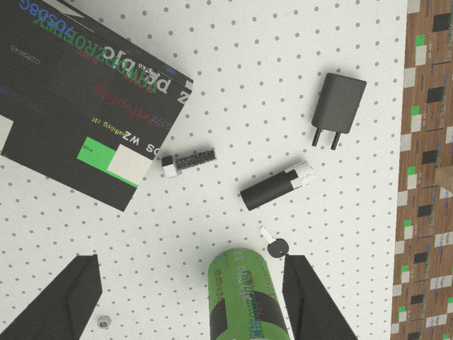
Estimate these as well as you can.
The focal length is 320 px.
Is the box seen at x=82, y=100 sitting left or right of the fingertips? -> Left.
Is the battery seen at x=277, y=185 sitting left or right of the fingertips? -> Right.
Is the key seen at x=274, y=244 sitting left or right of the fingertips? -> Right.
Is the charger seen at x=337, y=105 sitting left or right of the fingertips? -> Right.
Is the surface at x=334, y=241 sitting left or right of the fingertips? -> Right.
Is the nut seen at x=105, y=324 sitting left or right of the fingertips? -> Left.
